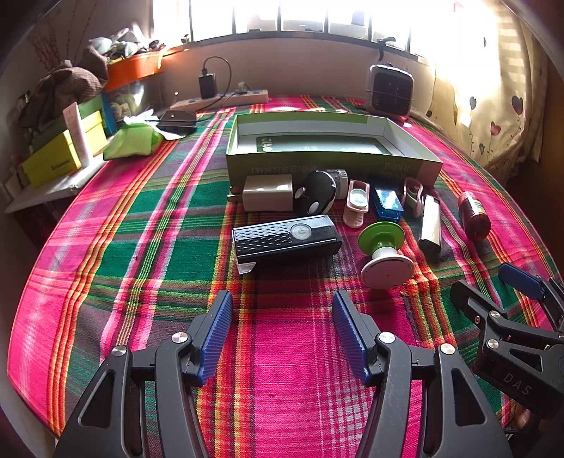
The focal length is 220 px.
Q: Which is the far one, the spot at (268, 214) or the spot at (274, 61)?
A: spot at (274, 61)
Q: Measure the straight-line distance from the spot at (274, 61) to the spot at (354, 220). [m] Digits only.
A: 0.621
Q: Work out how far the spot at (151, 99) is from the spot at (312, 160). [m] Digits only.
A: 0.655
Q: Depth reading at the spot at (330, 80) in m? Digits only.
A: 0.529
Q: What's the distance between the spot at (268, 214) and the spot at (330, 80) in m? Digits only.
A: 0.613
Q: Looking at this photo, what's the depth of the spot at (151, 99) in m? Digits only.
A: 0.492
Q: Checking: how far is the spot at (354, 220) from my camera right now in m? Digits only.
A: 0.170
